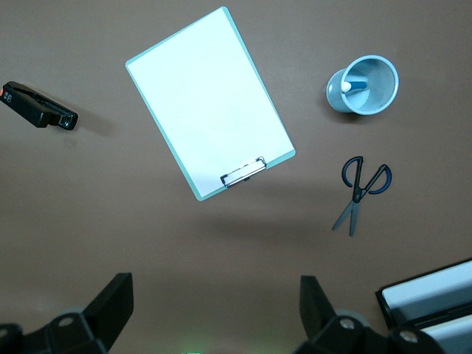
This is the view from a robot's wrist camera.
Physically, the clipboard @ (197, 80) is about 31 cm in length.
The span of the clipboard @ (197, 80) from edge to edge is 22 cm.
The camera sees the clipboard @ (197, 80) at a depth of 55 cm.
